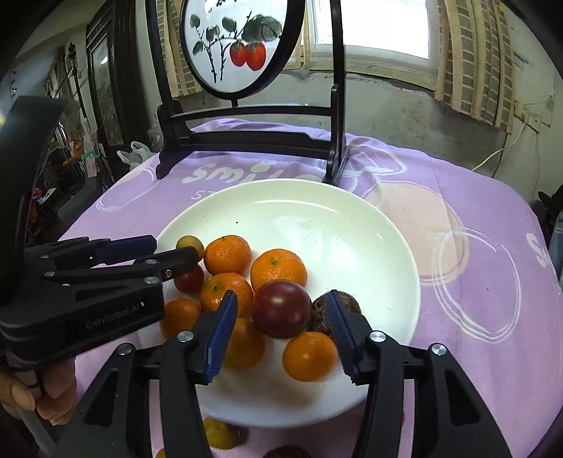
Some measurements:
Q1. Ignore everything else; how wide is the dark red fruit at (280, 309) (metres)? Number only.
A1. 0.036

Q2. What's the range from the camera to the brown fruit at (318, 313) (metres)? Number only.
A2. 0.147

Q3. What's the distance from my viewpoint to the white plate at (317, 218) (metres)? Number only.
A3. 0.240

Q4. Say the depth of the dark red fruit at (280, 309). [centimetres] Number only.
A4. 12.3

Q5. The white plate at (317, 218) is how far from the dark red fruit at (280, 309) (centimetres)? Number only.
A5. 14.0

